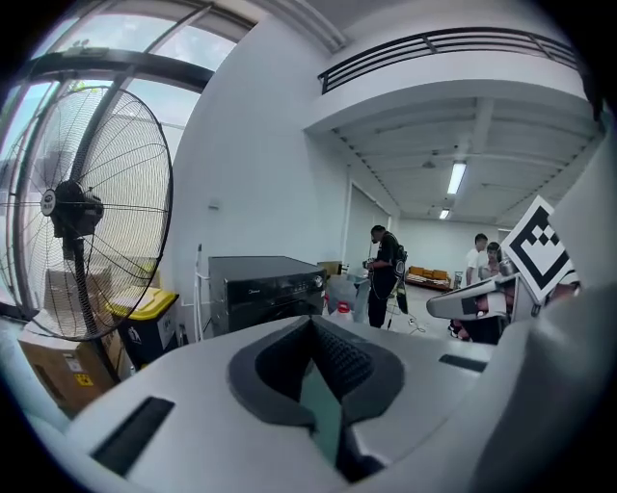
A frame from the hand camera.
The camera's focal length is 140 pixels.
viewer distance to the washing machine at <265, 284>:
0.57 m.
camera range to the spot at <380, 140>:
1.70 m.
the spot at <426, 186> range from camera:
2.67 m.
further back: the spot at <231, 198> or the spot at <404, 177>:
The spot at <404, 177>.
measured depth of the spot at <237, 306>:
0.50 m.
